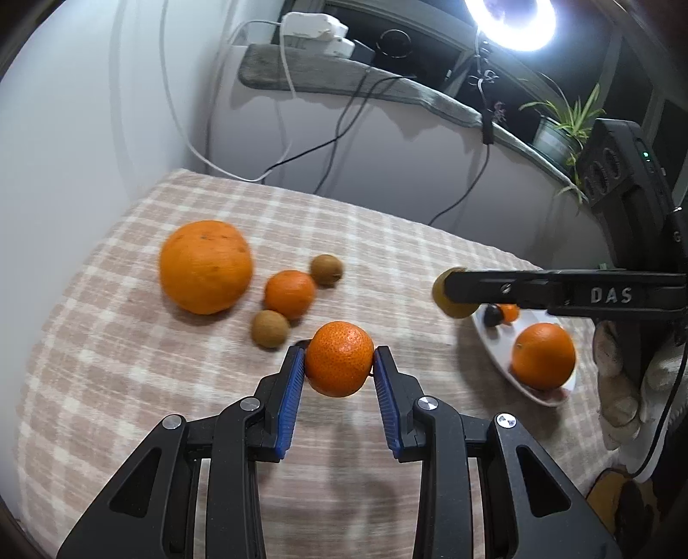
The larger orange @ 543,356 lies at roughly 177 mm from the camera.
The camera's distance to the small orange mandarin @ 339,364 comes out to 110 mm.
In this photo, of the surface at 324,263 and the cloth-covered table @ 387,258, the more distant one is the cloth-covered table @ 387,258.
Of the surface at 201,86 and the surface at 408,354, the more remote from the camera is the surface at 201,86.
When the surface at 361,80 and the surface at 507,363 are compared by distance to the camera, the closer is the surface at 507,363.
